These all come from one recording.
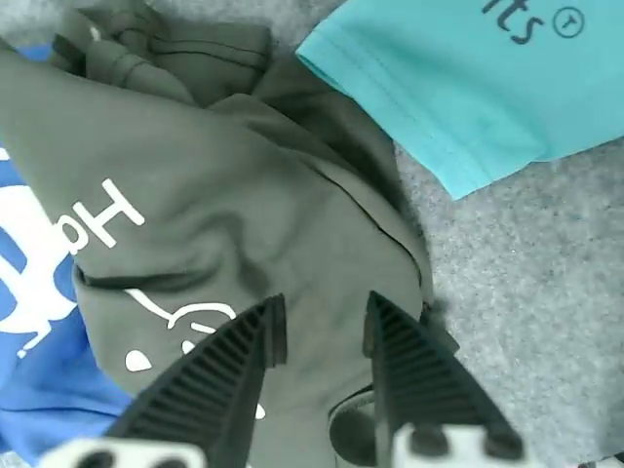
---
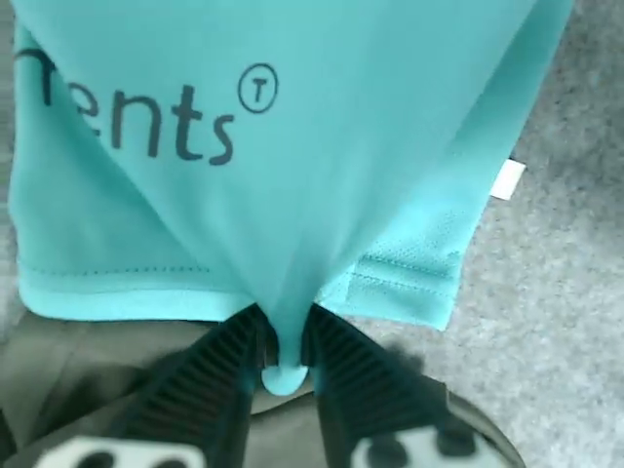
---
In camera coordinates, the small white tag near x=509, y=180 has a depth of 16 cm.
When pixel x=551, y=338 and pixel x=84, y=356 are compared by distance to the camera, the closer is pixel x=84, y=356.
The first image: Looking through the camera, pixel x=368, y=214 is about 19 cm away.
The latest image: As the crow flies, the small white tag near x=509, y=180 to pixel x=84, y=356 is 16 cm.
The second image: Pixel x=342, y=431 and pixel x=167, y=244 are 7 cm apart.
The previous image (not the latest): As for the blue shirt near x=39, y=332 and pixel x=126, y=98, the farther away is the blue shirt near x=39, y=332.
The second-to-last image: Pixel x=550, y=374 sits 23 cm from the camera.
